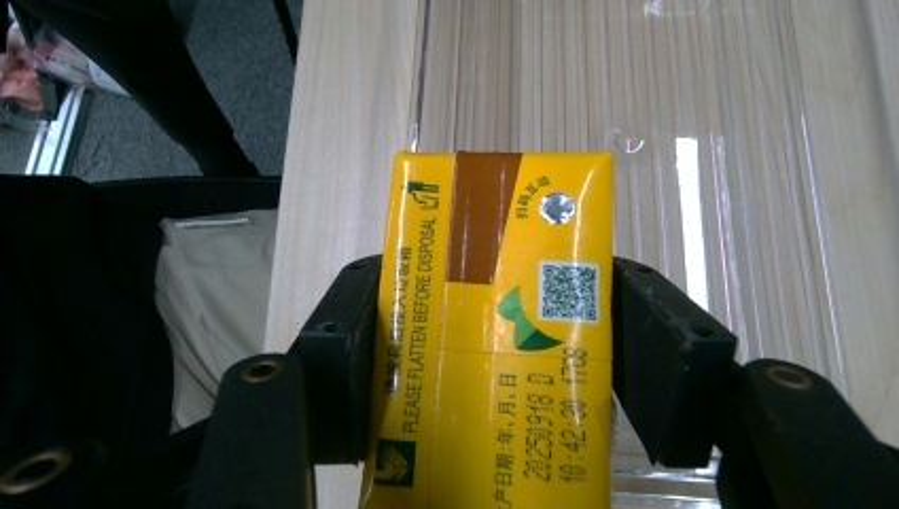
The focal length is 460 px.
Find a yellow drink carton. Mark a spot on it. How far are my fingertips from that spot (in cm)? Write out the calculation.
Where the fingertips would meet: pixel (485, 281), depth ≈ 11.2 cm
Yellow drink carton: pixel (492, 340), depth ≈ 7.7 cm
Ahead = object depth − fingertip depth = 7.7 − 11.2 = -3.5 cm
Right of the fingertips ≈ -0.1 cm
Down from the fingertips ≈ 0.8 cm
Total distance = √(ahead² + right² + down²) = √((-3.5)² + (-0.1)² + 0.8²) = 3.6 cm
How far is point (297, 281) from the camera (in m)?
0.201
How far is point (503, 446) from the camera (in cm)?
7.3
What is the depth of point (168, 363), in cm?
28.6
